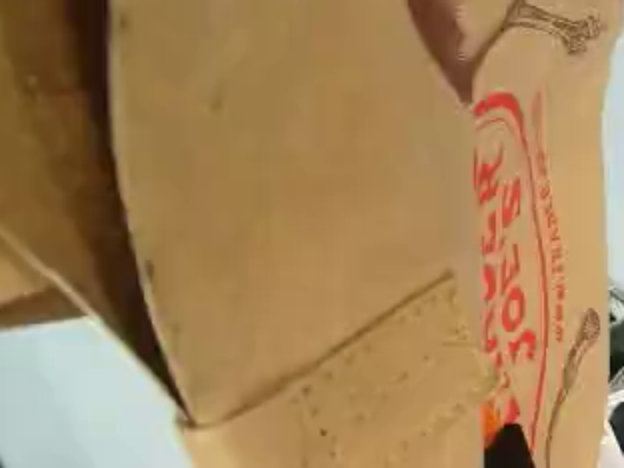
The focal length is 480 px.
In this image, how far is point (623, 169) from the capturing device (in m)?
1.03

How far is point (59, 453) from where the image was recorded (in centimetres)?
157.5

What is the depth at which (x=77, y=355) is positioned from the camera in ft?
4.91

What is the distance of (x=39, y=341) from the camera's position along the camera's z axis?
59.30 inches

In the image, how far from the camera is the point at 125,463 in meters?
1.52
